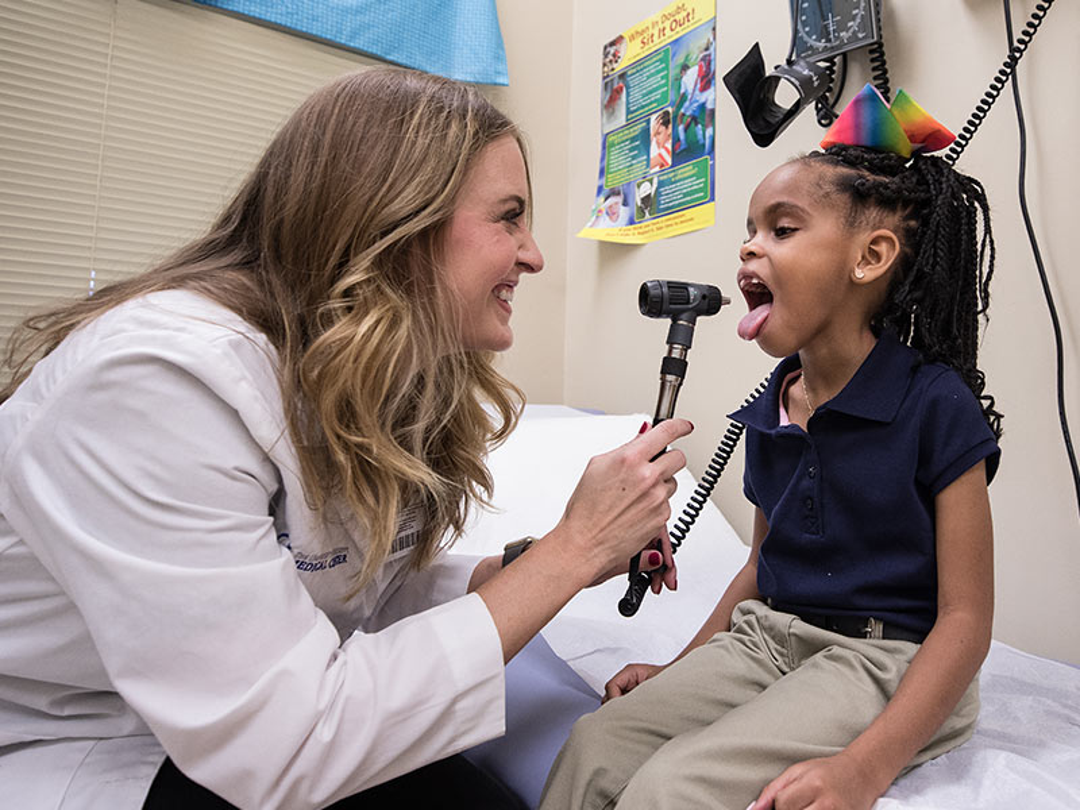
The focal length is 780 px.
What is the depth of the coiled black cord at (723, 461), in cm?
112.5
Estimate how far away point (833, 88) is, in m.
1.430
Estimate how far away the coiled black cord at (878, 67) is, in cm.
133.3
